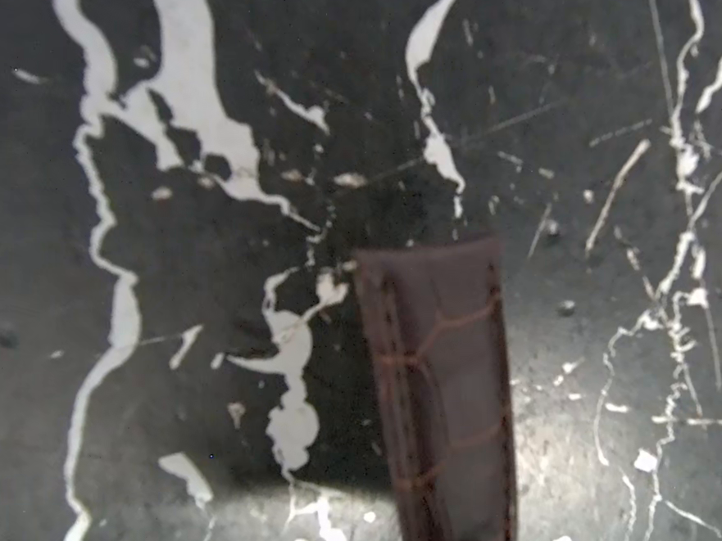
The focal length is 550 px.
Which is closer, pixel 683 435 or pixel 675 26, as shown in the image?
pixel 675 26

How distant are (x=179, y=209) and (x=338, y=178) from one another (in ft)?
0.077

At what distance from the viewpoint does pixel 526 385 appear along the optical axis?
0.098 metres

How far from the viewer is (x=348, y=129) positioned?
86 mm

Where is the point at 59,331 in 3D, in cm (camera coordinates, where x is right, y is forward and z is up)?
(-4.4, 9.5, -0.9)

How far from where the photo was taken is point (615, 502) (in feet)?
0.346

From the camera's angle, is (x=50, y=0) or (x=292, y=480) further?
(x=292, y=480)

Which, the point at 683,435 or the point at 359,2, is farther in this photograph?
the point at 683,435

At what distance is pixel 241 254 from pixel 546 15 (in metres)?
0.058

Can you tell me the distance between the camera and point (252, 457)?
102 mm

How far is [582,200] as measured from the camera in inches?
3.47

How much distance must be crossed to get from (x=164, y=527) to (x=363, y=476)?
0.035 m

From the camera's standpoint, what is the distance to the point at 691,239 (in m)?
0.090

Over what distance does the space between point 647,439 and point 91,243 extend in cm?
10.3

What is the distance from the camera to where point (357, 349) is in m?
0.096

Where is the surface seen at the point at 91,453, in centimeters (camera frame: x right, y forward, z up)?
(-4.3, 10.2, -2.9)

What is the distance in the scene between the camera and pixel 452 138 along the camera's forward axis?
0.086 metres

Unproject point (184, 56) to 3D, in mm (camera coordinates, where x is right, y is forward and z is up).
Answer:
(-23, 84, 28)

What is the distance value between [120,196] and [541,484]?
0.285 ft

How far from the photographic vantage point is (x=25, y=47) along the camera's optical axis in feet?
0.275
